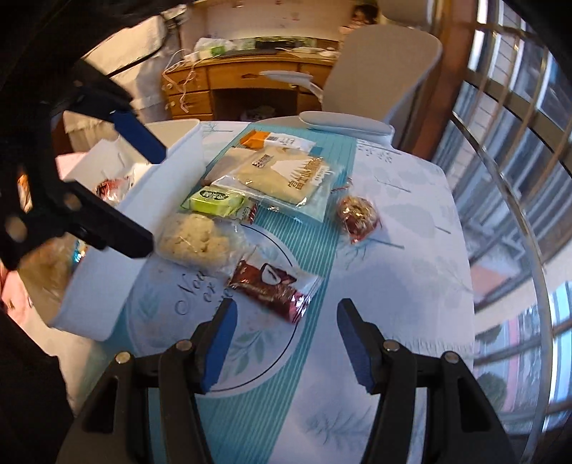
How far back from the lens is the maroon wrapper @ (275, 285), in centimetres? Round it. The depth is 20 centimetres.
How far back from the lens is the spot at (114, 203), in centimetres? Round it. Depth: 22 centimetres.
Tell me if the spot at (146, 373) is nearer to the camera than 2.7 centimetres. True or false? False.
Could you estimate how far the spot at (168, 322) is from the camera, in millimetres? Approximately 190 millimetres.
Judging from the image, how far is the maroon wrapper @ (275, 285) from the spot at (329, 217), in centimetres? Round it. I get 12 centimetres.
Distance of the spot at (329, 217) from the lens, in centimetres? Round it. About 27 centimetres from the camera.
